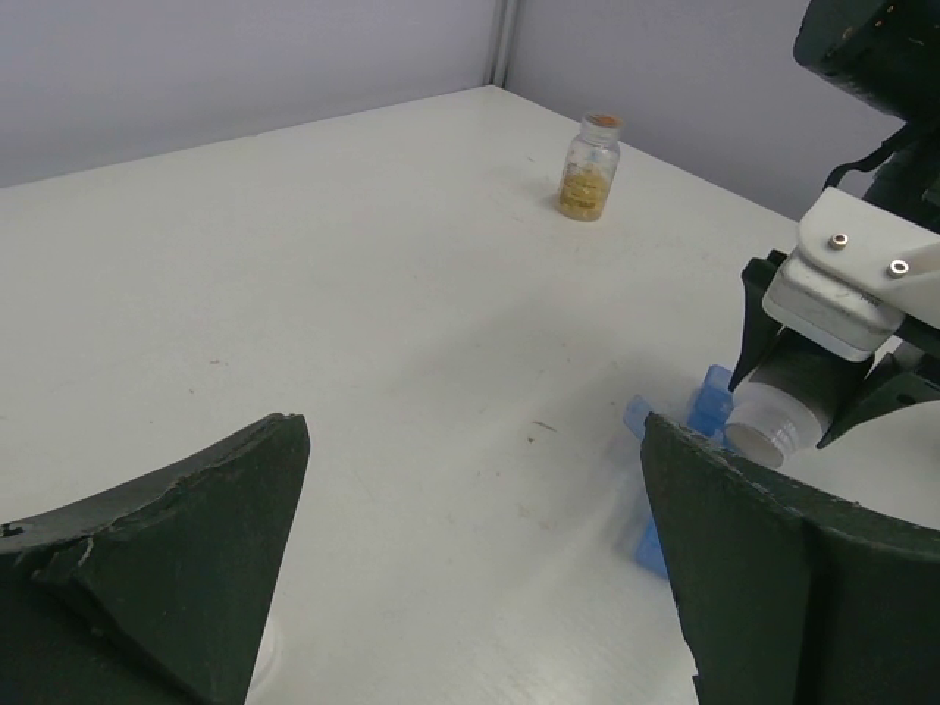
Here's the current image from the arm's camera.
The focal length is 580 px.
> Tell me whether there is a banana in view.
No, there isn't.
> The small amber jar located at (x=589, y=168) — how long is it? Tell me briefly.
99 mm or so.
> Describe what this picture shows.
A white table against grey walls holds a clear jar with yellowish contents and a translucent blue object, with dark gripper fingers in the foreground and another robot gripper at the right.
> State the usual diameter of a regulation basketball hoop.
A regulation basketball hoop is 18 inches (about 46 cm) across.
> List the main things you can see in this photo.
Table, jar, blue plastic object, robot grippers
